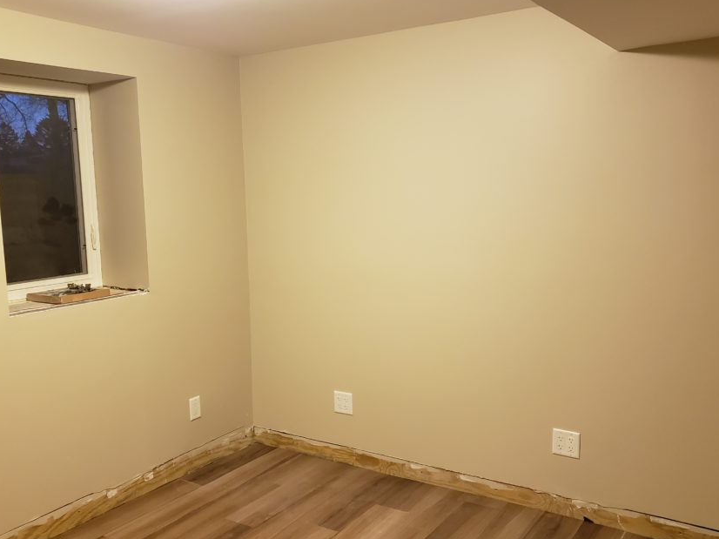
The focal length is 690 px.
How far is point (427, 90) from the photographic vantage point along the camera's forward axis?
301 centimetres

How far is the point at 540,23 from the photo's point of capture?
2.71m

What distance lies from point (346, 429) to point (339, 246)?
0.92m

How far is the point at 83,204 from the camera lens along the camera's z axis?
10.6 ft

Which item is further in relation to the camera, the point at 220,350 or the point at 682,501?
the point at 220,350

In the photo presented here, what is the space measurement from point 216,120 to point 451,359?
1.63 meters

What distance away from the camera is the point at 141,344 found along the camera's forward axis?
315cm

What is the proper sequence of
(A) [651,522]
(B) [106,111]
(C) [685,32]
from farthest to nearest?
(B) [106,111], (A) [651,522], (C) [685,32]

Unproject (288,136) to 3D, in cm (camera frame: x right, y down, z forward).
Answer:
(-35, -66, 344)

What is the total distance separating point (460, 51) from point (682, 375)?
1.55m

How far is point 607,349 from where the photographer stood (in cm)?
269

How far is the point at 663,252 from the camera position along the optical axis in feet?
8.32

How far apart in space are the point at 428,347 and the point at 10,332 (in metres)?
1.72

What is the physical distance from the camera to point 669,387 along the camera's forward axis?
2578 millimetres

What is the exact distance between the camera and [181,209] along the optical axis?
3.30 meters

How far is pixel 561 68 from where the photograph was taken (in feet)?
8.79

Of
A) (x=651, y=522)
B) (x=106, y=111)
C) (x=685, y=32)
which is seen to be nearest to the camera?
(x=685, y=32)

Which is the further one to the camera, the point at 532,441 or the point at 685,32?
the point at 532,441

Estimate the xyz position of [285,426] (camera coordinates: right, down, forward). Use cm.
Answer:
(-39, 84, 369)

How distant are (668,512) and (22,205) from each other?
2.89 meters

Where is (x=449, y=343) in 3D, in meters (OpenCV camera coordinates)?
(0.40, 0.33, 3.08)

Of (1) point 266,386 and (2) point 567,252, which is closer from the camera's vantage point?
(2) point 567,252

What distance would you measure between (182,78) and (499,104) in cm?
148
